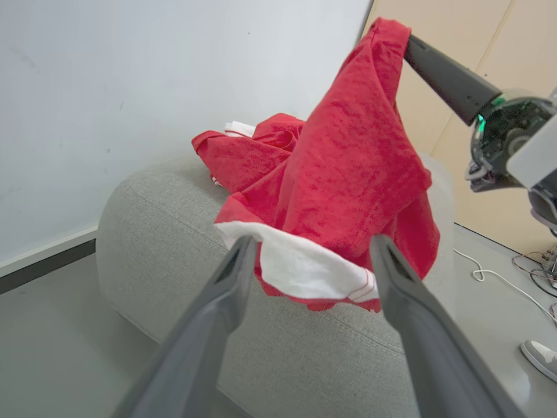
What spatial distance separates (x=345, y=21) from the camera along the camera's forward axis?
128.9 cm

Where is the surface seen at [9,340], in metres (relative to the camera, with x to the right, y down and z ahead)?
(-0.479, 0.234, 0.516)

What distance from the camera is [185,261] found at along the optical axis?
38.8 centimetres

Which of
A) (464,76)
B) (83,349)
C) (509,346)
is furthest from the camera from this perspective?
(509,346)

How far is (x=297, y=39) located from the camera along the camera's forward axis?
104.7 centimetres

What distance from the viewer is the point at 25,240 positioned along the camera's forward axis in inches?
23.23

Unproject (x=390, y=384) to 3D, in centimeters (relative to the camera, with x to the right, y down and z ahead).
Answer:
(12.6, 19.8, 29.8)

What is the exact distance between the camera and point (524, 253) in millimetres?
1413

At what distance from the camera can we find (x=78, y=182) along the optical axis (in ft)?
2.071

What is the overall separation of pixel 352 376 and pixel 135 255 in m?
0.336

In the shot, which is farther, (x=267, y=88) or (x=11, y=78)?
(x=267, y=88)

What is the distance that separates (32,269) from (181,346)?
74.7 cm

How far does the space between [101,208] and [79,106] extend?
0.243 metres

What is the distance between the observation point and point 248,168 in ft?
1.312

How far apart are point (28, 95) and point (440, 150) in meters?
1.537

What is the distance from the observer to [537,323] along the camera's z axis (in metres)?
0.948

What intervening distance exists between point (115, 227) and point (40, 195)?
25.9cm

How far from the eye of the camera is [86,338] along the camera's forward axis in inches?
21.76

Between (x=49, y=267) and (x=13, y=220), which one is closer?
(x=13, y=220)

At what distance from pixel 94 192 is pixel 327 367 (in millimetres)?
629

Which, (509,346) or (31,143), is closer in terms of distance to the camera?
(31,143)

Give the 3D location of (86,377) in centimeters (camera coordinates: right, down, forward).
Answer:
(-33.1, 29.2, 49.6)

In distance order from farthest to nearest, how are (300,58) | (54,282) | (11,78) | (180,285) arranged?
(300,58)
(54,282)
(11,78)
(180,285)
